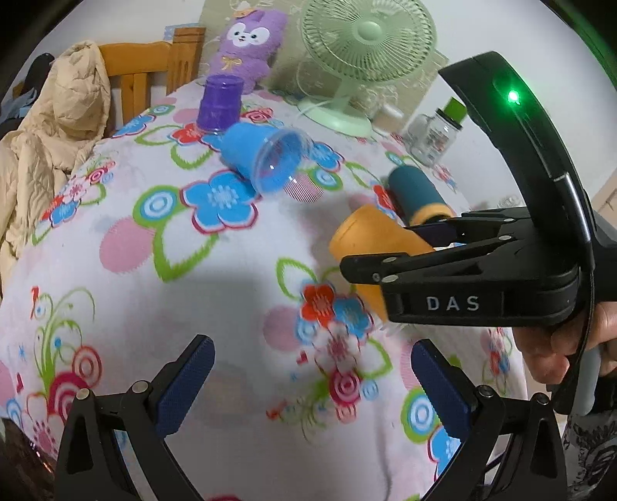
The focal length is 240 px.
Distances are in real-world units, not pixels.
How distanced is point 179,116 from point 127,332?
13.15 inches

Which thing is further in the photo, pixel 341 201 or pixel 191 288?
pixel 341 201

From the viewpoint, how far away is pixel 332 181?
0.971ft

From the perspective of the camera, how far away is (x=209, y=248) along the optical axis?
188 mm

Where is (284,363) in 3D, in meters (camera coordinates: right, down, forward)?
(-0.019, 0.068, 0.161)

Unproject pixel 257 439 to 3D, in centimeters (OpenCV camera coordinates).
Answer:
(-3.6, 11.3, 12.6)

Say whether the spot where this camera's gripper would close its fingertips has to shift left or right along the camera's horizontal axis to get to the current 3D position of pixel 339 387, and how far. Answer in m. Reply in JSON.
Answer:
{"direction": "right", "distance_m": 0.022}

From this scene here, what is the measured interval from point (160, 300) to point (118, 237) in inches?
3.12

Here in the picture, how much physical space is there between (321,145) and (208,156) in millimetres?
184

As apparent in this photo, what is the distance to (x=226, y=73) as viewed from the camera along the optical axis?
335 millimetres

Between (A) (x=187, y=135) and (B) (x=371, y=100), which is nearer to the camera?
(A) (x=187, y=135)

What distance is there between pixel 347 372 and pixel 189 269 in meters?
0.149

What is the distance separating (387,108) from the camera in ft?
1.429

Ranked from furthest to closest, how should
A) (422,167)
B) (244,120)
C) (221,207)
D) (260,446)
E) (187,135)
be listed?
(422,167)
(244,120)
(187,135)
(221,207)
(260,446)

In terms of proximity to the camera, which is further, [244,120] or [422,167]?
[422,167]

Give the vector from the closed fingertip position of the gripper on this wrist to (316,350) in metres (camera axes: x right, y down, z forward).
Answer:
(0.005, 0.027, 0.044)

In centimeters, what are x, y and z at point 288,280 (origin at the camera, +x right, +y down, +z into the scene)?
(-1.9, 0.9, 19.8)

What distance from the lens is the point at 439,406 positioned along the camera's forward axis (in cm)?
7.5

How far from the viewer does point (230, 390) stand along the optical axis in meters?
0.138

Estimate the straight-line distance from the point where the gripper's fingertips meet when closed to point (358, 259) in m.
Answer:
0.053

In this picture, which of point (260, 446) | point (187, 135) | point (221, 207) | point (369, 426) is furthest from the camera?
point (187, 135)

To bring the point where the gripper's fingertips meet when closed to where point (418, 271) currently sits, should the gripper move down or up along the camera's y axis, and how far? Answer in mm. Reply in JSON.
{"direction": "up", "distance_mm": 34}

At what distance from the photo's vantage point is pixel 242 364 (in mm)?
151

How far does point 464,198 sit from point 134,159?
66.0 centimetres

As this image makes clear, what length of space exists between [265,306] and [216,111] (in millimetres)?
264

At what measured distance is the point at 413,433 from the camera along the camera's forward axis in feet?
0.519

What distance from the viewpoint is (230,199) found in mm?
222
